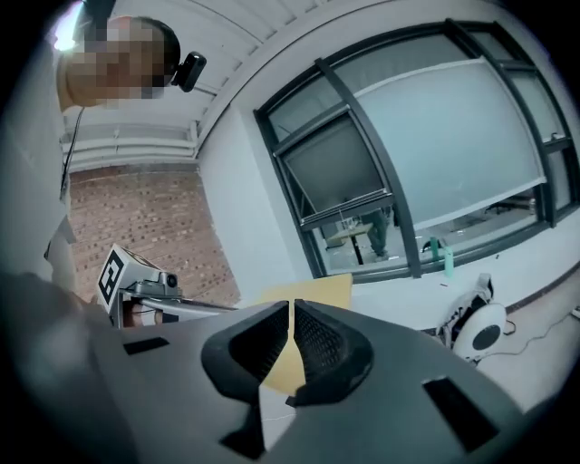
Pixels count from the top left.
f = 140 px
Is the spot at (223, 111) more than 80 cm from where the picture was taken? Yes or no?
yes
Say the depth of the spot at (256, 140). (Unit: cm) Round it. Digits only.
130
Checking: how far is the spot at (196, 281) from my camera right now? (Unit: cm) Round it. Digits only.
149
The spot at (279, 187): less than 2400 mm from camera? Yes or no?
yes
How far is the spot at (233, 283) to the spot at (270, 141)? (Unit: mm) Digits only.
1961
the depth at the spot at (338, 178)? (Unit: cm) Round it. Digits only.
131
